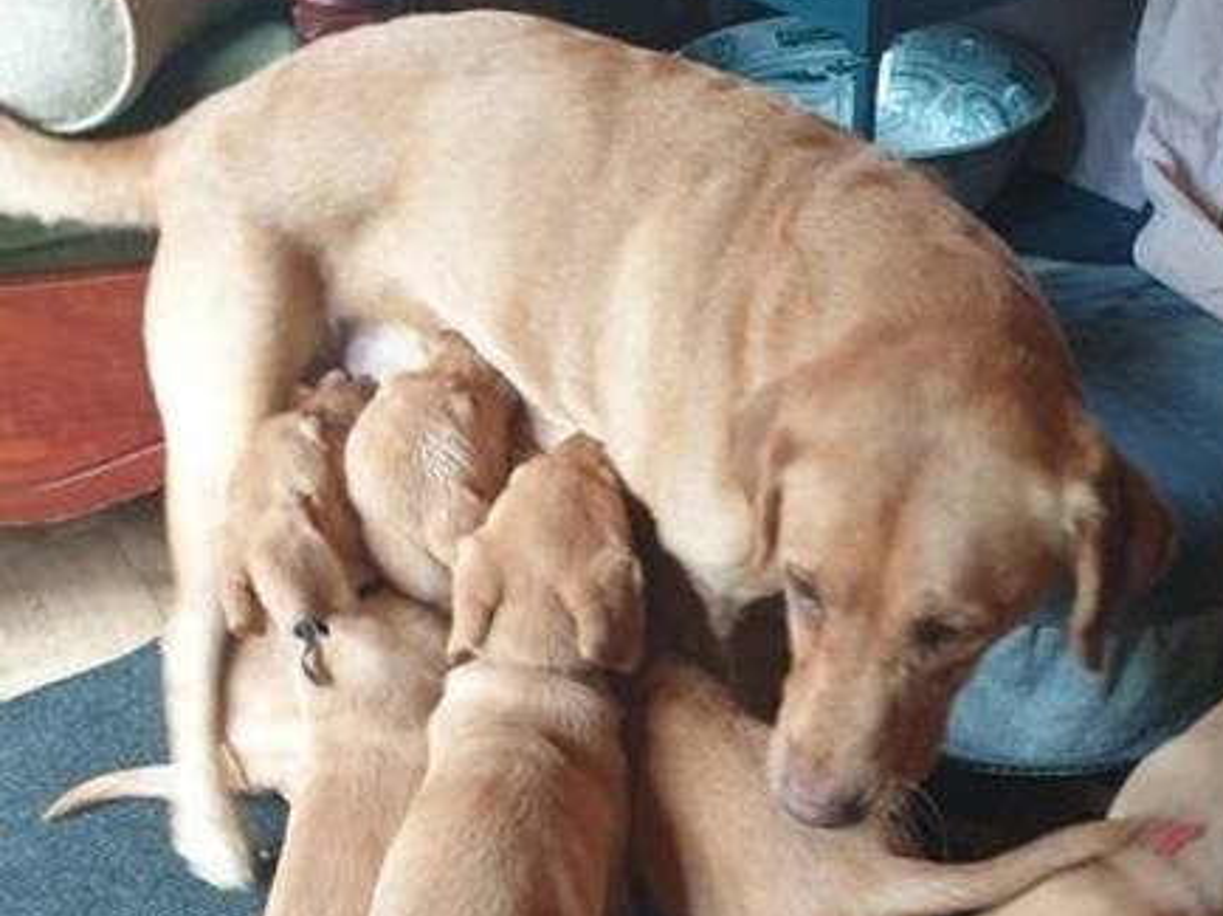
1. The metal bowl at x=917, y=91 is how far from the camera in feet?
8.4 feet
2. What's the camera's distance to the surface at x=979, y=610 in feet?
5.7 feet
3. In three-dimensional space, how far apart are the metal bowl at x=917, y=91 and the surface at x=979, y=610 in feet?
3.3 feet
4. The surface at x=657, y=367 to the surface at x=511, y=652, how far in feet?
0.9 feet
